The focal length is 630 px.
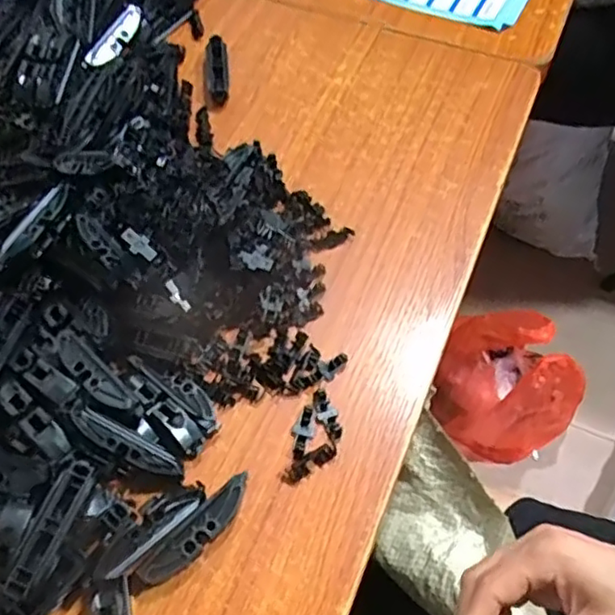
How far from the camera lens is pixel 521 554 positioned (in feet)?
1.024

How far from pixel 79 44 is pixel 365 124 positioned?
0.265 m

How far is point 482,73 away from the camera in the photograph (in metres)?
0.576

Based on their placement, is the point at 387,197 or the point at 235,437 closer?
the point at 235,437

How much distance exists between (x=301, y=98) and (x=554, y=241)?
761mm

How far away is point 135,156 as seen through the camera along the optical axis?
0.486 meters

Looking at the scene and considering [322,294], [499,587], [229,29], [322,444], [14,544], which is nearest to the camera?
[499,587]

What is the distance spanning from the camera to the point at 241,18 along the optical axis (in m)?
0.628

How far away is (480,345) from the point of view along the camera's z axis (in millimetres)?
928

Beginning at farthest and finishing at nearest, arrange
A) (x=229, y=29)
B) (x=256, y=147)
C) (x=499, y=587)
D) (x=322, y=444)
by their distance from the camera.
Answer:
(x=229, y=29) → (x=256, y=147) → (x=322, y=444) → (x=499, y=587)

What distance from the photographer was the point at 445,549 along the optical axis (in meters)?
0.488

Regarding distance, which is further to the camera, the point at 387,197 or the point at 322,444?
the point at 387,197

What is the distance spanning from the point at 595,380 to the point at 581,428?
0.341 ft

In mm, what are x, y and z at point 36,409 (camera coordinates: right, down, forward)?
(-163, 61, 382)

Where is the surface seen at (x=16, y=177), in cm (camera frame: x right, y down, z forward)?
(-22.4, -10.0, 48.9)

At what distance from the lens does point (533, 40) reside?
603 mm

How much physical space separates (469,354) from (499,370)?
53 mm

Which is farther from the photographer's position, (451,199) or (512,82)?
(512,82)

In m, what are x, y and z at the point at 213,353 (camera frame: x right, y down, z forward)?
(-0.064, 0.031, 0.431)

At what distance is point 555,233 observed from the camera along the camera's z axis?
45.10 inches

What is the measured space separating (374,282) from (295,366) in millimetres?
90

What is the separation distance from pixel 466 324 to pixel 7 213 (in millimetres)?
674

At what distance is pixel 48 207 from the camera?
44.9cm
